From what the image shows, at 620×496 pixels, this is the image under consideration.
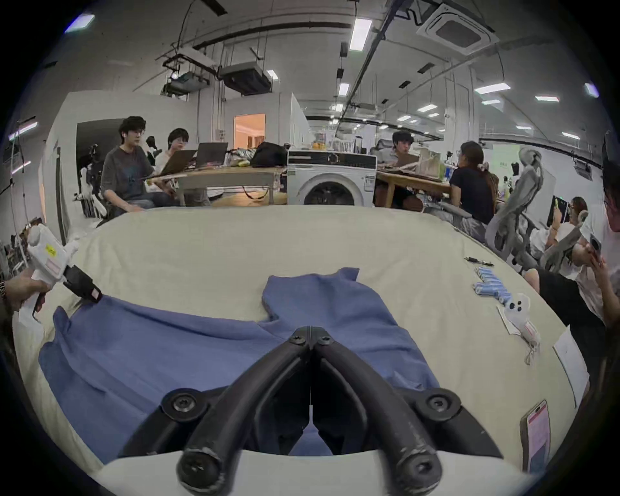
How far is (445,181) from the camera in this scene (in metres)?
1.113

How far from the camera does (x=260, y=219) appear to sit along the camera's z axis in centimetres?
66.9

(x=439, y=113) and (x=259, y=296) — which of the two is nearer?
(x=259, y=296)

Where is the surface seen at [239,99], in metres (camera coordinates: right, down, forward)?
(-2.329, -4.912, 4.474)

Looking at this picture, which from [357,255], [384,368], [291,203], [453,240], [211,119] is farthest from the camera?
[211,119]

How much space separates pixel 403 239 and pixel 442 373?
429 mm

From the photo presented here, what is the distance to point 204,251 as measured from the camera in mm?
420

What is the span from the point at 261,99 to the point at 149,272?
6545mm

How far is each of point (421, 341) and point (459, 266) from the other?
0.309 m

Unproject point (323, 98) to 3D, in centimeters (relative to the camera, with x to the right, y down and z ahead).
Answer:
(56.7, -616.3, 590.9)

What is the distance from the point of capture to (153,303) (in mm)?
243

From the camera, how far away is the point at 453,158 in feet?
13.238

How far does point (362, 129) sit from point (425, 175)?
710.2 centimetres

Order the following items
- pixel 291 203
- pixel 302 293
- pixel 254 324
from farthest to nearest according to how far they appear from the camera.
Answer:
pixel 291 203
pixel 302 293
pixel 254 324

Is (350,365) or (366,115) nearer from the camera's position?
(350,365)

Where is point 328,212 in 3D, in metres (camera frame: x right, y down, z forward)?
(0.081, -0.152, 0.772)

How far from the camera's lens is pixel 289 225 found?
0.606 meters

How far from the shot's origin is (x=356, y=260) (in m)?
0.409

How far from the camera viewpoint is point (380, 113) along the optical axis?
6.125 metres

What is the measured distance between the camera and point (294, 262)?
0.395 meters

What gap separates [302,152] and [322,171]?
18.2 centimetres

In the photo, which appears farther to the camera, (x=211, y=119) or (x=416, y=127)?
(x=416, y=127)

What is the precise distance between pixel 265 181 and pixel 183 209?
22.15 inches
